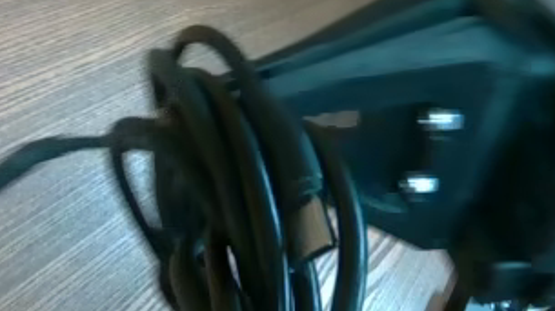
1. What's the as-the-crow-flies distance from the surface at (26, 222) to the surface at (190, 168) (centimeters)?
25.0 cm
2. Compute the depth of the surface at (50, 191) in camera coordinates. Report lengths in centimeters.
33.0 cm
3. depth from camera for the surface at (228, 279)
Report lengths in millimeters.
86 mm
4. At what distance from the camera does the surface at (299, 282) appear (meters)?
0.084 m
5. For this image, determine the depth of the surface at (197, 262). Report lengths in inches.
3.6 in
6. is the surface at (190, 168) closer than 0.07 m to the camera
nope
